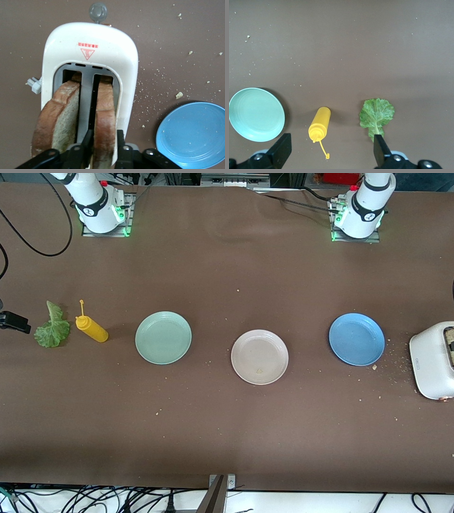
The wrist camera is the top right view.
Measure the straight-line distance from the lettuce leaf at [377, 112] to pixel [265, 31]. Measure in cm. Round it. about 45 cm
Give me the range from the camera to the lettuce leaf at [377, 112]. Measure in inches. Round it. about 18 in
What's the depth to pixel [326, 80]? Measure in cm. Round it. about 47 cm
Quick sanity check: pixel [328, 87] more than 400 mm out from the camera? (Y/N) Y
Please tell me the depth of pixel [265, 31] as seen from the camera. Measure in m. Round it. about 0.45 m
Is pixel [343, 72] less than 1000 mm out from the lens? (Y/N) Y
